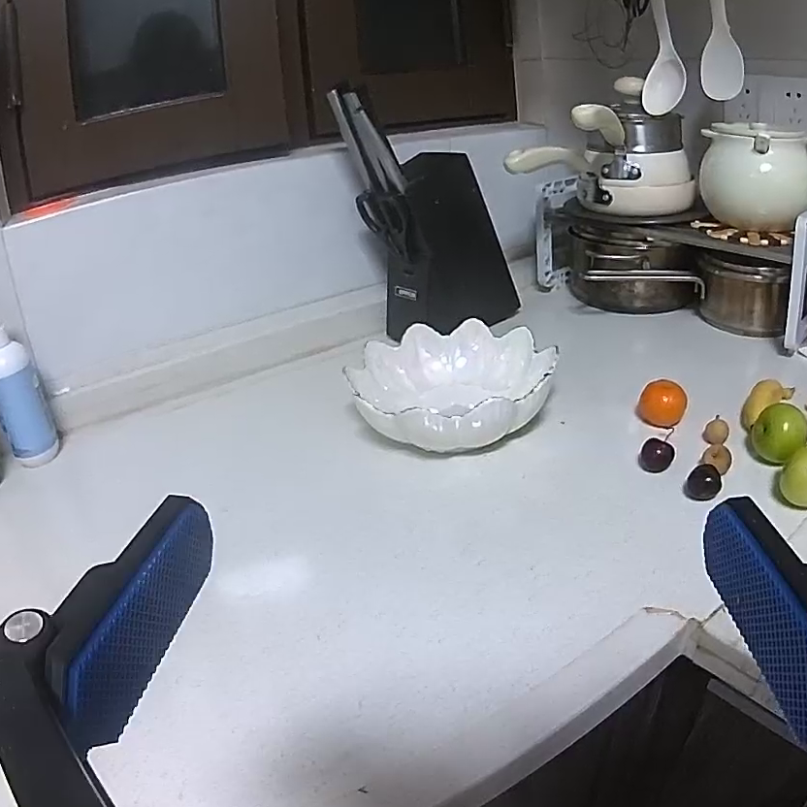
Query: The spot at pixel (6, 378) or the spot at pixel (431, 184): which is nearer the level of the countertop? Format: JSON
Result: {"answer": "spot at pixel (6, 378)"}
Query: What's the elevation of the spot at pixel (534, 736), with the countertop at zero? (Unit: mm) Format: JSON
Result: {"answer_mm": 0}
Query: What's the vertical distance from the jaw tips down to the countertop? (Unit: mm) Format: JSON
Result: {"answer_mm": 219}
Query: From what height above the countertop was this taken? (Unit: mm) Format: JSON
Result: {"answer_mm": 300}
